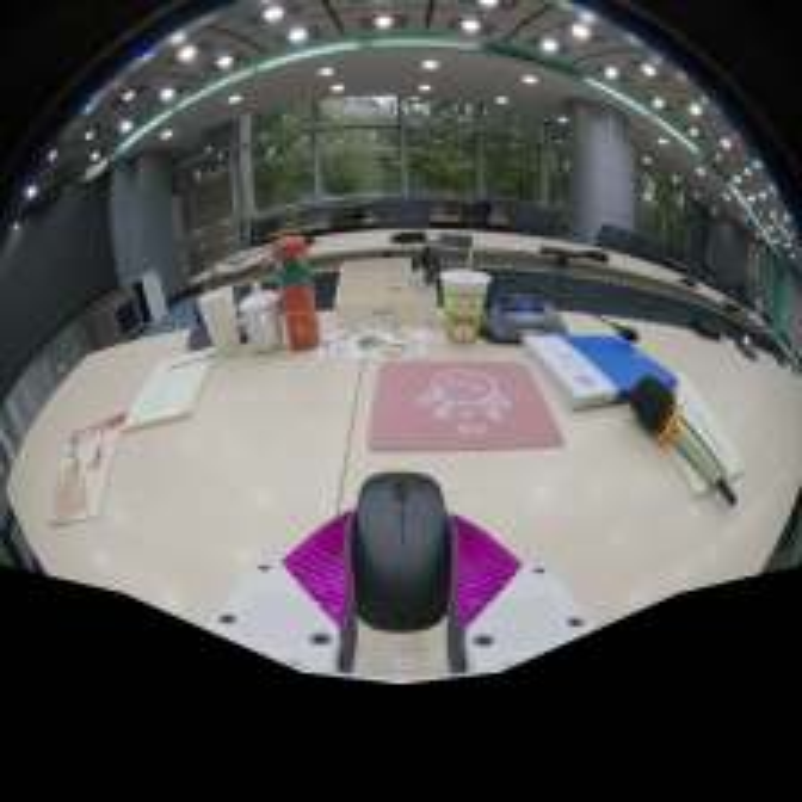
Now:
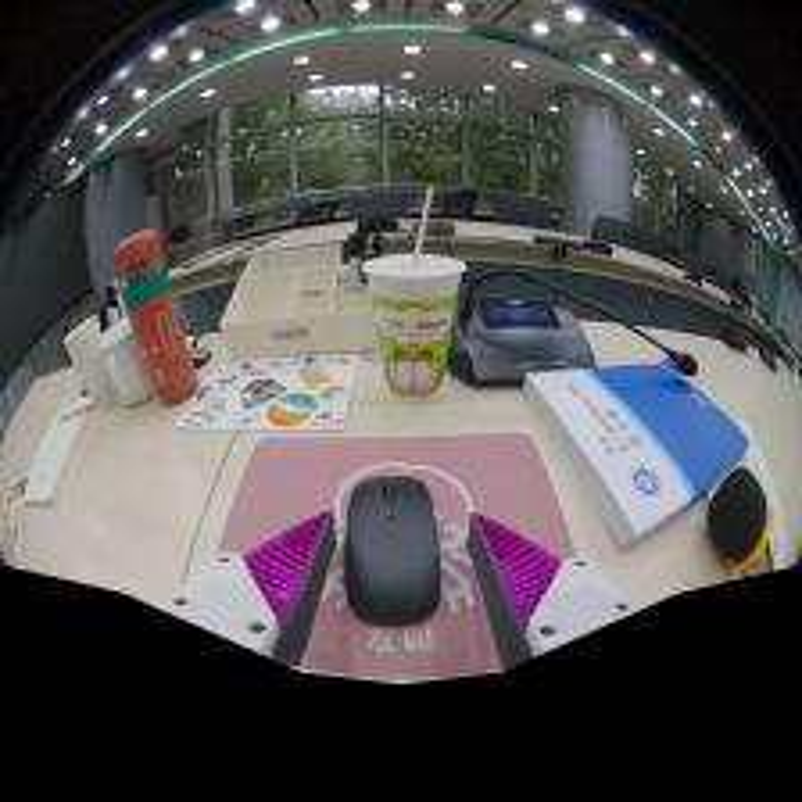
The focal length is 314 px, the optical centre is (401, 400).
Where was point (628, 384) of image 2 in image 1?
[586, 344]
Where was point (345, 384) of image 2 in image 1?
[422, 339]
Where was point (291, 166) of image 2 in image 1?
[315, 173]
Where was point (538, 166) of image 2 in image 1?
[549, 173]
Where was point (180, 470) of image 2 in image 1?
[331, 378]
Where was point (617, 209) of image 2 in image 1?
[621, 217]
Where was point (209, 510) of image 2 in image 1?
[361, 392]
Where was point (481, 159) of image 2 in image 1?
[494, 165]
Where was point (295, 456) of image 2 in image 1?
[405, 368]
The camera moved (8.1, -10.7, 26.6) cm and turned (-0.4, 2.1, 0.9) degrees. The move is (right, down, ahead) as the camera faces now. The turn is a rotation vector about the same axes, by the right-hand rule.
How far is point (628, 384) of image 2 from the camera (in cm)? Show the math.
Same point in image 1: (586, 344)
Lens distortion: too large to triangulate
Depth by eye: about 30.1 cm
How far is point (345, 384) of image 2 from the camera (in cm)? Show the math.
Same point in image 1: (422, 339)
Lens distortion: small
Without the rotation = (422, 339) rotated by (0.4, -2.1, -0.9) degrees = (410, 337)
Shift in x = 410 - 345 = 65 px
Pixels from centre = 410 - 401 = 9 px
Depth = (focal length * move right - pixels from centre * move ahead) / shift = (314 * 8.1 - 9 * 26.6) / 65 = (2543.4 - 239.4) / 65 = 2304 / 65 = 35.4 cm
